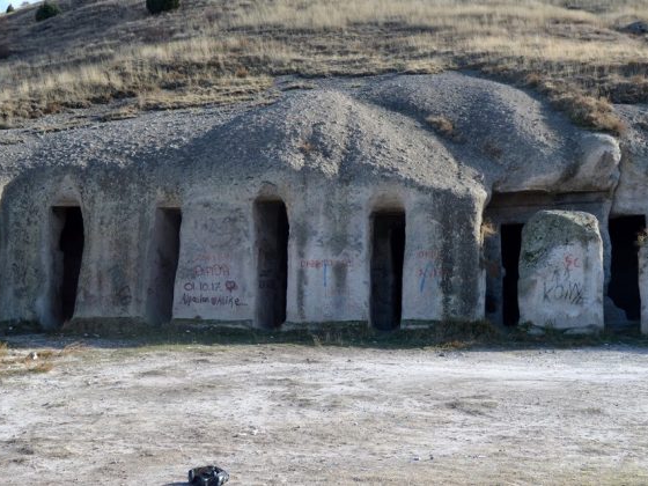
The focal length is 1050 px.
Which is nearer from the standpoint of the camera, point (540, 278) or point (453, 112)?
point (540, 278)

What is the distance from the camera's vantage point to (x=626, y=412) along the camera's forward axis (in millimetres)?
11627

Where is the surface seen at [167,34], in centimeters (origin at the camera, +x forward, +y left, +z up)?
(3934, 583, 777)

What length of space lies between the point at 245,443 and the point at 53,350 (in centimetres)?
812

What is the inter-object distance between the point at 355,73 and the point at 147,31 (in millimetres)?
14799

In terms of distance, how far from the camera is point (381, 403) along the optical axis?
12423 mm

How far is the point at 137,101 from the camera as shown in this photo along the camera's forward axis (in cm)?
2696

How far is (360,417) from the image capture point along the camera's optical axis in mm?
11720

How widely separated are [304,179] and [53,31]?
1104 inches

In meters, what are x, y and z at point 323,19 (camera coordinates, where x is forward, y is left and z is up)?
(35.98, 0.02, 7.65)

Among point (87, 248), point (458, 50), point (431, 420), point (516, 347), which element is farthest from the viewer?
point (458, 50)

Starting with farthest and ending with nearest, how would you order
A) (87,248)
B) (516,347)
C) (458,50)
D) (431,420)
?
1. (458,50)
2. (87,248)
3. (516,347)
4. (431,420)

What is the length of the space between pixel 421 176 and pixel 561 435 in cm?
1031

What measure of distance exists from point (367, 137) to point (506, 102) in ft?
12.0

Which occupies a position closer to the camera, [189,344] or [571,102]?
[189,344]

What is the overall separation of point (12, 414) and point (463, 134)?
1253cm

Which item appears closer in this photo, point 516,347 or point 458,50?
point 516,347

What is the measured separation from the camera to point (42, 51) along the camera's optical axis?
41583 mm

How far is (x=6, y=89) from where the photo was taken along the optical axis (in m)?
32.0

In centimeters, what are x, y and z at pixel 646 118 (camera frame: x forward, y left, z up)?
(2247, -693, 268)

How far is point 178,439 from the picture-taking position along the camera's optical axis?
35.4 ft

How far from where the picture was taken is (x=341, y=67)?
2850 cm

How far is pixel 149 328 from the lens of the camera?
20480 millimetres
